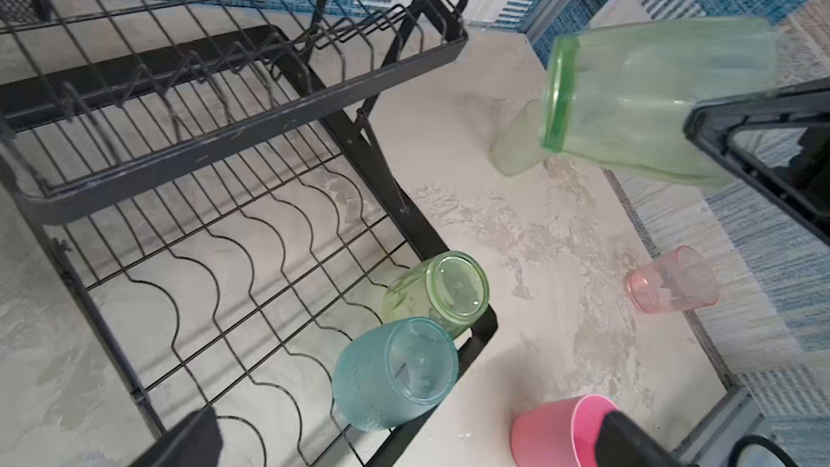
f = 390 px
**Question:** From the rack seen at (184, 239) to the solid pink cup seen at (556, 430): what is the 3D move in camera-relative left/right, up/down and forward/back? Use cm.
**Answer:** Right: 34.4 cm, down: 16.9 cm, forward: 0.8 cm

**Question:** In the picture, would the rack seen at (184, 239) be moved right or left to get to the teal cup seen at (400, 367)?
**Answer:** Right

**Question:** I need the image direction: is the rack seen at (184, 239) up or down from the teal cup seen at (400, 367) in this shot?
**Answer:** Up

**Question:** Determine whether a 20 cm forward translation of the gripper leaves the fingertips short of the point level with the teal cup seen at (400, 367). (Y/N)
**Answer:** N

